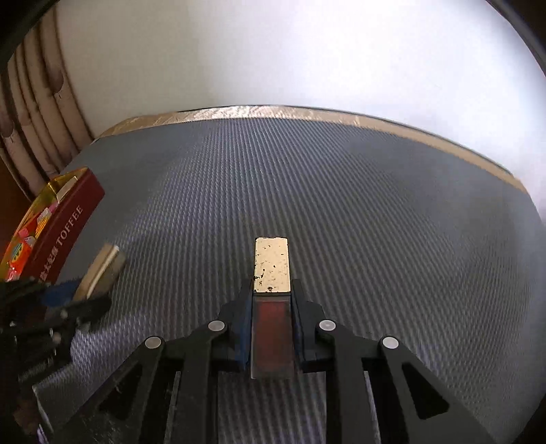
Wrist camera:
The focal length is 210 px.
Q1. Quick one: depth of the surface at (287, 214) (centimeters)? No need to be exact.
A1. About 20 centimeters from the camera.

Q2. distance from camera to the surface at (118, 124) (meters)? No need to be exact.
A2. Roughly 0.50 meters.

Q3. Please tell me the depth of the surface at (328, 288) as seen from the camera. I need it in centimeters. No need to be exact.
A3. The camera is 16 centimeters from the surface at (328, 288).

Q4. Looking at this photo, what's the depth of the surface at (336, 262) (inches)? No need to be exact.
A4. 7 inches, roughly.

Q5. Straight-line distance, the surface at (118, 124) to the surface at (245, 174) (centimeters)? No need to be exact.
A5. approx 63 centimeters

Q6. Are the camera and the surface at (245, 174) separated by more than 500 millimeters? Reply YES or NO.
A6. NO

